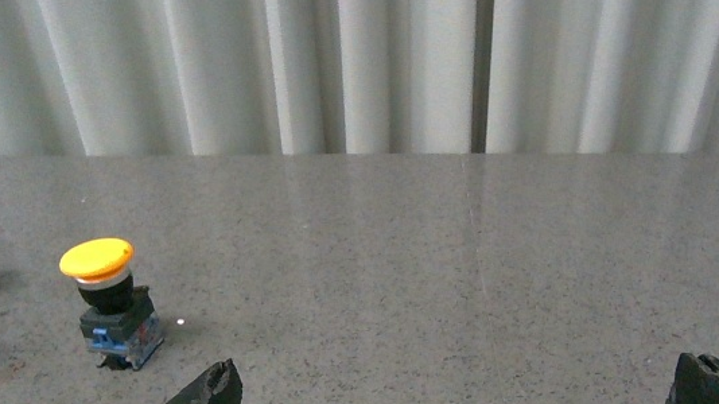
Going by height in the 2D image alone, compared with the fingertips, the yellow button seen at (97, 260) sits higher.
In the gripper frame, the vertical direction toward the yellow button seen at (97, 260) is down.
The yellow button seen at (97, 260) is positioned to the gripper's left.
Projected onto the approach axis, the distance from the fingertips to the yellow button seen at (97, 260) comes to 18.1 centimeters.
